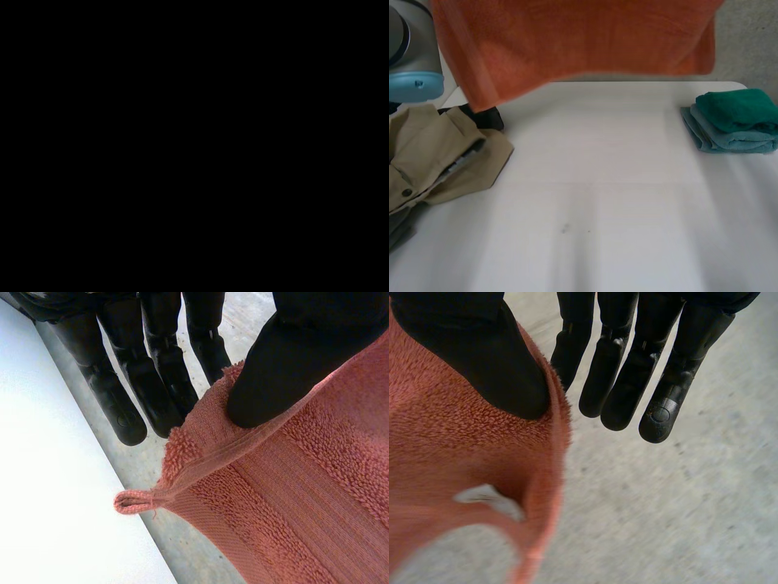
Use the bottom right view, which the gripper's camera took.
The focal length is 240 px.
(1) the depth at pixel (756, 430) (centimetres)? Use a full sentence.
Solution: Pixel (756, 430) lies at roughly 70.1 centimetres from the camera.
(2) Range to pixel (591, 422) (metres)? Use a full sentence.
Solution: Looking through the camera, pixel (591, 422) is about 0.600 metres away.
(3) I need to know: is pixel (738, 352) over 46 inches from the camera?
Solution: no
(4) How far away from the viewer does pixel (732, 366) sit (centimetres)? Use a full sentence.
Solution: In camera coordinates, pixel (732, 366) has a depth of 74.2 centimetres.
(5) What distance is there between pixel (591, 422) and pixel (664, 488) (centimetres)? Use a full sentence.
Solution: Pixel (591, 422) and pixel (664, 488) are 24.8 centimetres apart.
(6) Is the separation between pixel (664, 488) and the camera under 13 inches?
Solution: no
